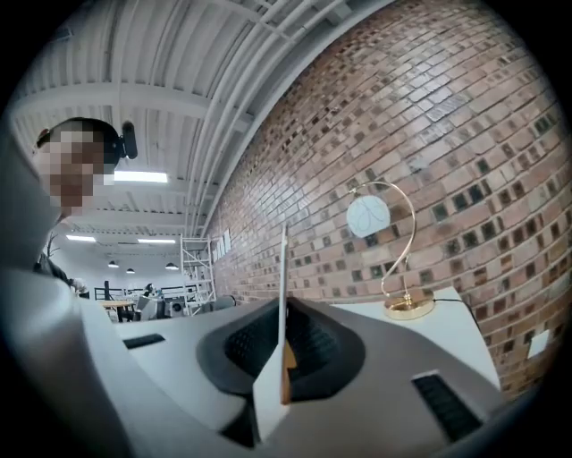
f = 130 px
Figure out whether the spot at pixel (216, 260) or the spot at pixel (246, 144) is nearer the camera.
The spot at pixel (246, 144).

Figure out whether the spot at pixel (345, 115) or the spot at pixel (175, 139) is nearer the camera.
The spot at pixel (345, 115).

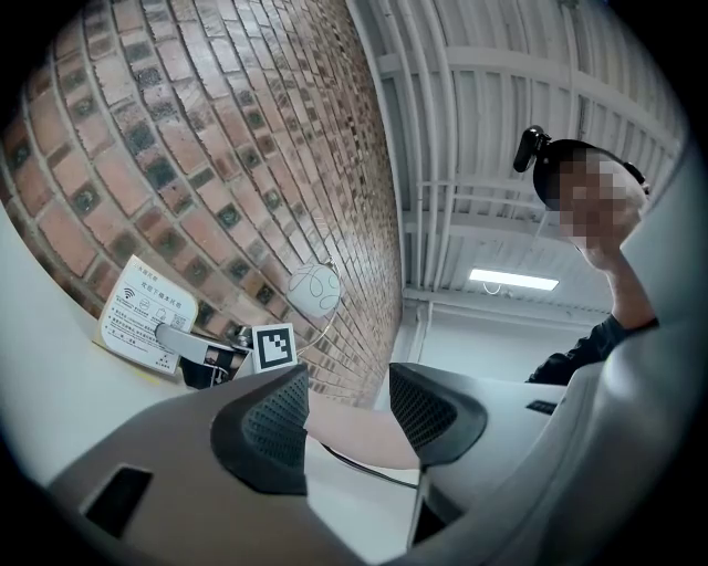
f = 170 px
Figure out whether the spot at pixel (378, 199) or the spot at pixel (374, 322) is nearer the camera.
The spot at pixel (378, 199).

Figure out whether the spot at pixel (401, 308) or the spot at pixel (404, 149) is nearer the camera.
The spot at pixel (404, 149).

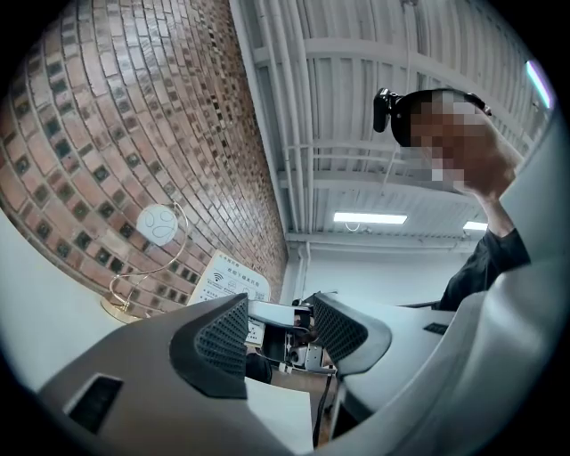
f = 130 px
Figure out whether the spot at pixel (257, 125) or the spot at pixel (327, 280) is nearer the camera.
The spot at pixel (257, 125).

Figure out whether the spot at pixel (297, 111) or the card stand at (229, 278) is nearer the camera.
The card stand at (229, 278).

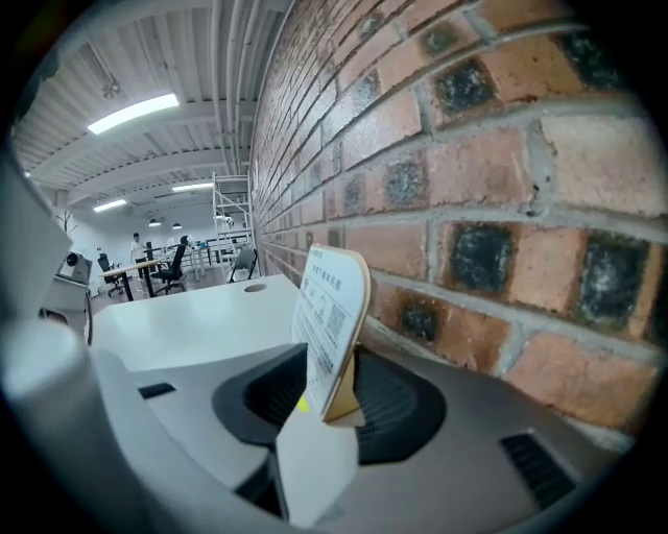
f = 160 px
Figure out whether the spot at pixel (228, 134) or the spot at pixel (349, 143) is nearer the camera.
The spot at pixel (349, 143).

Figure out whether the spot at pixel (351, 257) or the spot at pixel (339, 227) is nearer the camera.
The spot at pixel (351, 257).

